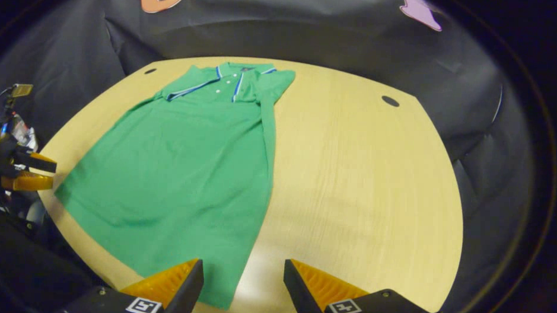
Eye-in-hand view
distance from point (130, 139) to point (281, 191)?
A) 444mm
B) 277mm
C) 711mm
B

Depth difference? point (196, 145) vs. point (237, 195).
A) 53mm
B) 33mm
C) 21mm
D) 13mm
A

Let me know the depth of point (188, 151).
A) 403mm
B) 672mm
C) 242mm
C

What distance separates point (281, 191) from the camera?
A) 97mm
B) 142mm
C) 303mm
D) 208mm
D

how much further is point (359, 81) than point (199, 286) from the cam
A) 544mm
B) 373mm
B

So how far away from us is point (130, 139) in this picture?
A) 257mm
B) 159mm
A

